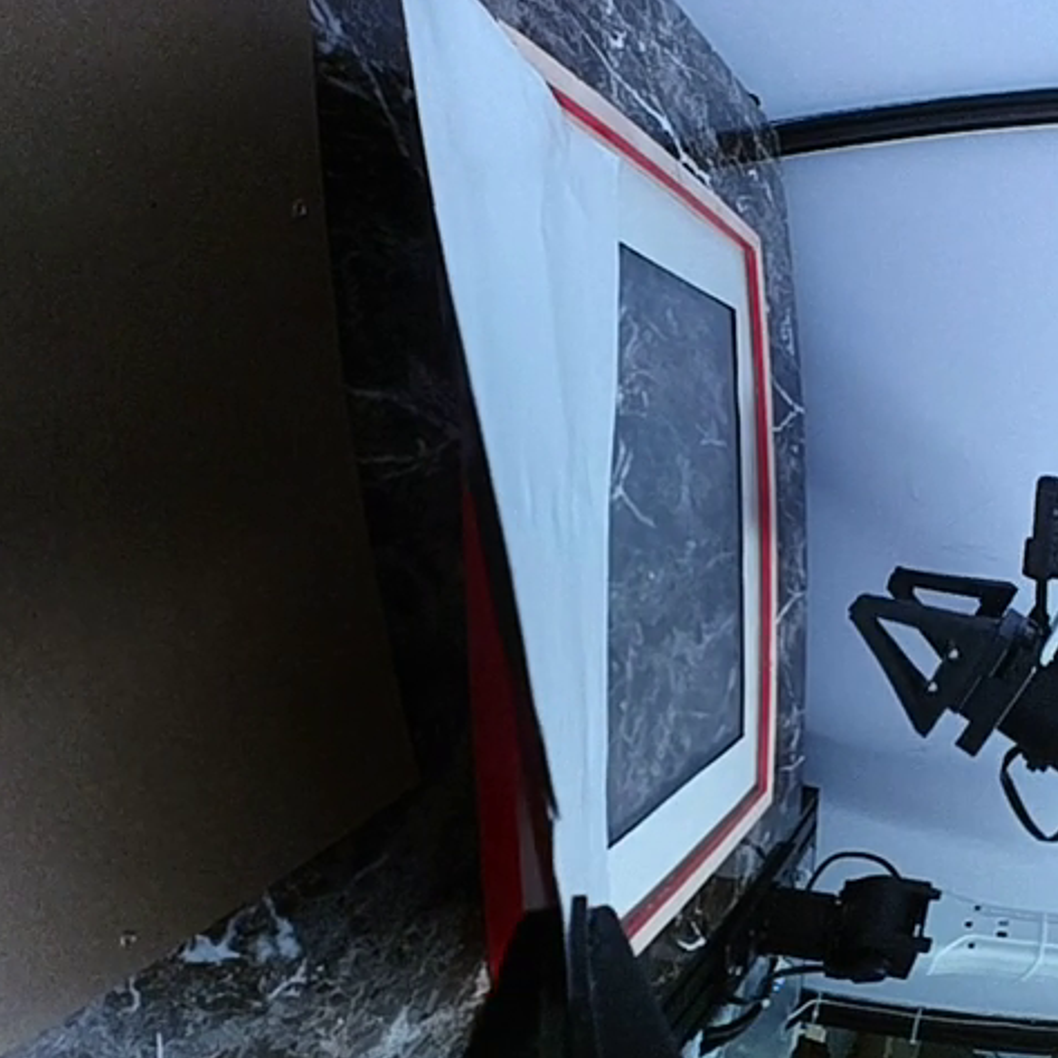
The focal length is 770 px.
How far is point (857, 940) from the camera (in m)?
0.514
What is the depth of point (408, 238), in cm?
25.2
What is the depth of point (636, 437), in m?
0.399
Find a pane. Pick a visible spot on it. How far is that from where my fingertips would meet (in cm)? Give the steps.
Where the fingertips would meet: pixel (570, 936), depth ≈ 9.2 cm
Pane: pixel (676, 526), depth ≈ 44.2 cm
Forward = object depth - fingertip depth = 44.2 - 9.2 = 35.0 cm
Right of the fingertips ≈ 7.0 cm
Down from the fingertips ≈ -5.6 cm
Straight-line distance = √(forward² + right² + down²) = √(35.0² + 7.0² + (-5.6)²) = 36.1 cm
